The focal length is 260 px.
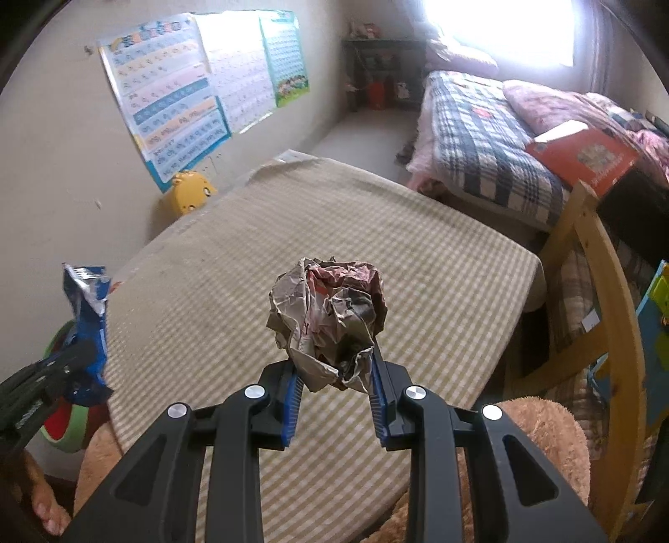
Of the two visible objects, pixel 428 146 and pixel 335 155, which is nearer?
pixel 428 146

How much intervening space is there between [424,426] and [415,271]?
241 mm

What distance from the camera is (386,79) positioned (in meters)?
1.770

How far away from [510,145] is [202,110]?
0.942m

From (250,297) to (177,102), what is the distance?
774 millimetres

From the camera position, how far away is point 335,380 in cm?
9.2

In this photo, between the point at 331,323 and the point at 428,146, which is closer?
the point at 331,323

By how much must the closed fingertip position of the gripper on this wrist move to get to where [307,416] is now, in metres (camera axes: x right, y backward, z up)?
(-0.026, -0.076, -0.083)

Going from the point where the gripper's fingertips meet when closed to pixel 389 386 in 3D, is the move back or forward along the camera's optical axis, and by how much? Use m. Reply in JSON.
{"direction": "back", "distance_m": 0.047}

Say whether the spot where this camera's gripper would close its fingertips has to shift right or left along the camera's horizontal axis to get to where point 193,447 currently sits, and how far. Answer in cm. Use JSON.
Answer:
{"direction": "left", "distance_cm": 4.4}

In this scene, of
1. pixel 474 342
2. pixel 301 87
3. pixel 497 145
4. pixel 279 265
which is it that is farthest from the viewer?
pixel 301 87

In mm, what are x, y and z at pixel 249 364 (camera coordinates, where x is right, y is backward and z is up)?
(-87, -242, -84)

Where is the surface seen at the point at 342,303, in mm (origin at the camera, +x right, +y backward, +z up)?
(3, -106, -9)

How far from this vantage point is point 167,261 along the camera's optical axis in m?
0.357

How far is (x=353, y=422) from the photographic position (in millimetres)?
197

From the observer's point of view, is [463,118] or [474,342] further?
[463,118]

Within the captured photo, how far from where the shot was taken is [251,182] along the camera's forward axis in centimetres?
45.4

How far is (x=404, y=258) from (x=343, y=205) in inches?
5.28

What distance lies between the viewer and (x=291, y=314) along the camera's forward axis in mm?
102

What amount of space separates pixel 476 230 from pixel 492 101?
0.851 meters

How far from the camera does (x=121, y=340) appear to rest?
0.895 feet

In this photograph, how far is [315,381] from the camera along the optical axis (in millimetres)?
94

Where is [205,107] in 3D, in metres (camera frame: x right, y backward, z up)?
(-0.464, -0.679, 0.625)

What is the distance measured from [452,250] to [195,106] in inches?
35.86

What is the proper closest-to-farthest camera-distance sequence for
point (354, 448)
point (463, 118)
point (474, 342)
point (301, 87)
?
point (354, 448) < point (474, 342) < point (463, 118) < point (301, 87)

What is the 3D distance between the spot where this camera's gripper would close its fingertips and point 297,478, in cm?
14.2

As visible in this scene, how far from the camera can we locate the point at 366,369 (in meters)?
0.096
